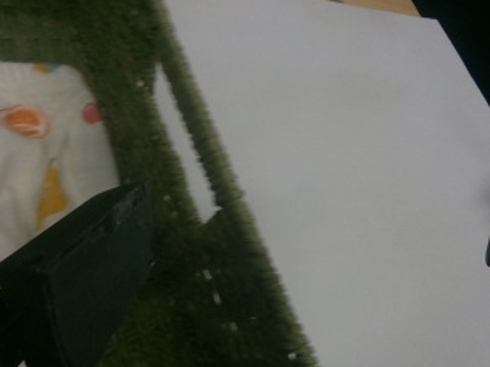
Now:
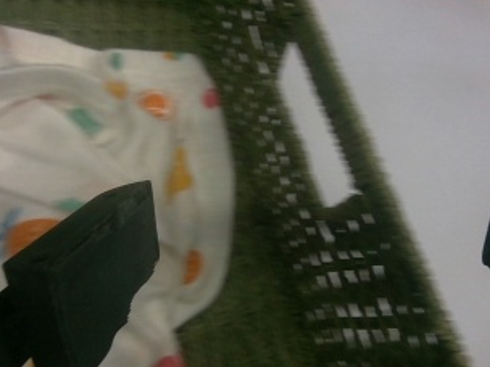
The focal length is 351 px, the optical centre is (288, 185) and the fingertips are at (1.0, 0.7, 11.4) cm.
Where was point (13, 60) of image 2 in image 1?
out of view
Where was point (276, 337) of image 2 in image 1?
[167, 361]
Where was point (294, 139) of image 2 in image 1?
[170, 155]
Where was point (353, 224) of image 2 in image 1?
[220, 241]
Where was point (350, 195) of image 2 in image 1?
[215, 212]
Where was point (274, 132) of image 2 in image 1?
[153, 149]
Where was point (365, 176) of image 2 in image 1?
[221, 192]
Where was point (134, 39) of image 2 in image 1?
[0, 49]
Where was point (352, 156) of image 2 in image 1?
[211, 173]
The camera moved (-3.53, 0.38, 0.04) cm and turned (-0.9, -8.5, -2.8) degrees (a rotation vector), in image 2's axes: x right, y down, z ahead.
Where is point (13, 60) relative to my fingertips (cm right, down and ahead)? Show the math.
Same point in image 1: out of view, so can't triangulate
Depth by eye ≈ 17.6 cm
Right of the camera ≈ -14.0 cm
Down from the camera ≈ -6.4 cm
Offset = (right, down, depth) - fingertips = (-14.0, -6.4, 17.6) - (1.0, 0.7, 11.4) = (-15.0, -7.1, 6.2) cm
Would closing now pinch that exact spot? no
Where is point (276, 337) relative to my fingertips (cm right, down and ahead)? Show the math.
Same point in image 1: (167, 361)
Lens distortion: small
Corrected for the turn = (167, 361) rotated by (0.9, 8.5, 2.8) degrees = (216, 343)
Disparity in x = 216 - 276 = -60 px
Pixels from centre = 216 - 288 = -72 px
Depth = (focal length · move right - pixels from centre · move ahead) / disparity = (351 · (-3.53) - (-72) · 0.04) / (-60) = (-1239.03 - (-2.88)) / (-60) = -1236.15 / (-60) = 20.6 cm
Right of the camera = (x - centre x) · depth / focal length = (276 - 288) · 20.6 / 351 = -0.7 cm
Down from the camera = (y - centre y) · depth / focal length = (337 - 185) · 20.6 / 351 = 8.9 cm
Offset = (right, down, depth) - fingertips = (-0.7, 8.9, 20.6) - (1.0, 0.7, 11.4) = (-1.7, 8.2, 9.2) cm
Would closing now pinch that exact spot? no
